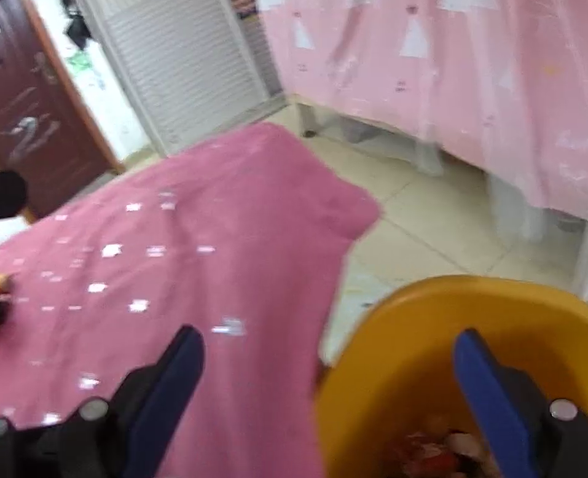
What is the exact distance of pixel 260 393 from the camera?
14.2cm

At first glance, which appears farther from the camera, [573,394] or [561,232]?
[561,232]

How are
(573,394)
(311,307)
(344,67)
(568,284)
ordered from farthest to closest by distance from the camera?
(344,67) > (568,284) > (573,394) > (311,307)

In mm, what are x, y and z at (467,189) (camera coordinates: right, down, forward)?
(617, -179, 1248)

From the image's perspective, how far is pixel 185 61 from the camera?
1971 mm

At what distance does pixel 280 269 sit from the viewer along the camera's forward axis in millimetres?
203

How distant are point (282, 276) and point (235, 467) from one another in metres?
0.106

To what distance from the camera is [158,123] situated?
207.2cm

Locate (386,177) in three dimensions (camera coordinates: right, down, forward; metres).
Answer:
(0.366, -0.244, 1.459)

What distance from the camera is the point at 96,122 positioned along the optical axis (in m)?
2.366

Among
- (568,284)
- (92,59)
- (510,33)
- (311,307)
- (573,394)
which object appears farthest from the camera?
(92,59)

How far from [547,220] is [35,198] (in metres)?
3.071

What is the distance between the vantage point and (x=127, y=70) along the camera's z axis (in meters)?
1.829

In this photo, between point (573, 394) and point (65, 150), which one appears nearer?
point (573, 394)

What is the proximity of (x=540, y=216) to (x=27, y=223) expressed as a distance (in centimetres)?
311.6

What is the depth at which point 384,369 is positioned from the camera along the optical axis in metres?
0.305

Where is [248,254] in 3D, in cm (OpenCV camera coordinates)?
(-2.5, 0.8, 20.4)

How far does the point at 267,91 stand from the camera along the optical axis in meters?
2.306

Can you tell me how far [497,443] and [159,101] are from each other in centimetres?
228.1

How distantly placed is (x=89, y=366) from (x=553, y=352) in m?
0.330

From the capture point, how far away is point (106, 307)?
21.5 cm

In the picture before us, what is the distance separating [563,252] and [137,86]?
2.164 m

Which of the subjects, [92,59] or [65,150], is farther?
[65,150]
